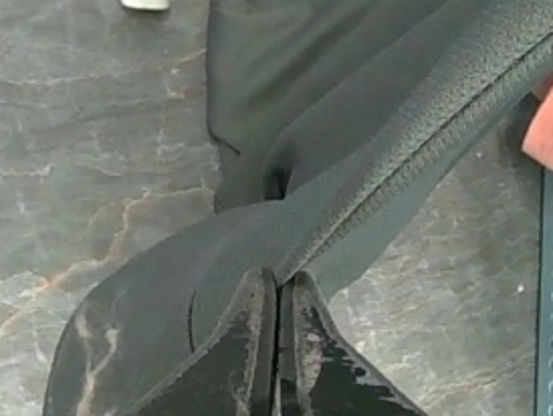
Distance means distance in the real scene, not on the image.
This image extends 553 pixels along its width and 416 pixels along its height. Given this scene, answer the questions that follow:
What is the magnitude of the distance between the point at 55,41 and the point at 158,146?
0.292ft

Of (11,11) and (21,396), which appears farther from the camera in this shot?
(11,11)

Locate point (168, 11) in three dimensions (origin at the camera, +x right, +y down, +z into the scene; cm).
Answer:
(-6.9, -12.7, 50.4)

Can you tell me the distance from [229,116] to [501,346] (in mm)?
236

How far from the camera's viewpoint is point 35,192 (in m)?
0.455

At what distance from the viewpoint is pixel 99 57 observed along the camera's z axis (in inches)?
19.05

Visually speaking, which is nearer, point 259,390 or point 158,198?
point 259,390

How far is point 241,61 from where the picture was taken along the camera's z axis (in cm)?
48.6

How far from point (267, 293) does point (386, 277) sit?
38.7cm

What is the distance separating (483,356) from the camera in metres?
0.517

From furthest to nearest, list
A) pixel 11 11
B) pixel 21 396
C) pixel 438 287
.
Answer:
1. pixel 438 287
2. pixel 11 11
3. pixel 21 396

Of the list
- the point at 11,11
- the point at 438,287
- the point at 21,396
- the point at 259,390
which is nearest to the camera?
the point at 259,390

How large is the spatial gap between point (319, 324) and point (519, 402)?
44.5 cm

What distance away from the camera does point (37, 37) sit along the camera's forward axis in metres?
0.475

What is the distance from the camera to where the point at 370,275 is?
506 mm

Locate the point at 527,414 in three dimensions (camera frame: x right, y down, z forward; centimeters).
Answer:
(16.5, 13.6, 51.8)

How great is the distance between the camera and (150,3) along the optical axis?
48.2 cm

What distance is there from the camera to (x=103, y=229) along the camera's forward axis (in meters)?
0.462

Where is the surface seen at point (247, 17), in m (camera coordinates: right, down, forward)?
(-0.018, -0.120, 0.492)

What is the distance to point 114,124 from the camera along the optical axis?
0.477m

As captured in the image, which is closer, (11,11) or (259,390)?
(259,390)

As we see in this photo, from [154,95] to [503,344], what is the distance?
280 mm

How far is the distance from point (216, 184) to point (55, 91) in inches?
4.39
